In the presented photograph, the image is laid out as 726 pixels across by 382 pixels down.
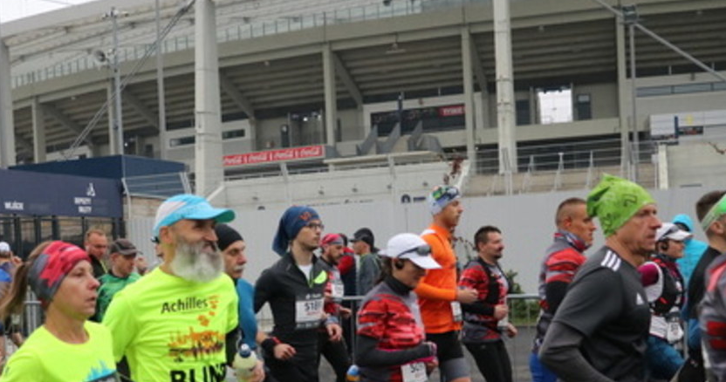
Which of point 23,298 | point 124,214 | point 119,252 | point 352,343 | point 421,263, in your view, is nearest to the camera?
point 23,298

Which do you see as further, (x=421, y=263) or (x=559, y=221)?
(x=559, y=221)

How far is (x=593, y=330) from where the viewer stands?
3.92m

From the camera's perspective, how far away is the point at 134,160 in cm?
2775

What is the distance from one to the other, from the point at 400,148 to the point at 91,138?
70.8ft

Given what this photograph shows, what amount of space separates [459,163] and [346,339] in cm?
2106

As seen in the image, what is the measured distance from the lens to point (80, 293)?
377 centimetres

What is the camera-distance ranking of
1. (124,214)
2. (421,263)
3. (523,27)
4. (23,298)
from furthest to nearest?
(523,27) → (124,214) → (421,263) → (23,298)

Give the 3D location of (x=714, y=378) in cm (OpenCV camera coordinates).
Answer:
(99, 53, 277)

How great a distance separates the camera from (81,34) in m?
43.2

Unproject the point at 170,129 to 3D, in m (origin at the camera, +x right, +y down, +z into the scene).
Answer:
(-11.47, -3.68, 56.29)

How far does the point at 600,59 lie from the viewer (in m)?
47.7

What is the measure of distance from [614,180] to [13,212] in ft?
63.3

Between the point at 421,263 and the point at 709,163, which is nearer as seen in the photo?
the point at 421,263

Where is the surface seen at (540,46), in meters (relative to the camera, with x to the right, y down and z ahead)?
(8.33, -6.80, 46.04)

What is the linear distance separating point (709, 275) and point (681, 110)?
153ft

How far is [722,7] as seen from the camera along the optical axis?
1674 inches

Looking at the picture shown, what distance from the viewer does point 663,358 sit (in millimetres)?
5335

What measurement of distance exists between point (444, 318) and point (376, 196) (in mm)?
23140

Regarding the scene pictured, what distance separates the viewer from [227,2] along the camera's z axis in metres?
39.5

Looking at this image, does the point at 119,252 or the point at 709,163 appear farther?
the point at 709,163

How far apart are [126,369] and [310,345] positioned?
2756 mm

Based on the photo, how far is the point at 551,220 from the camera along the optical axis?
2553 centimetres
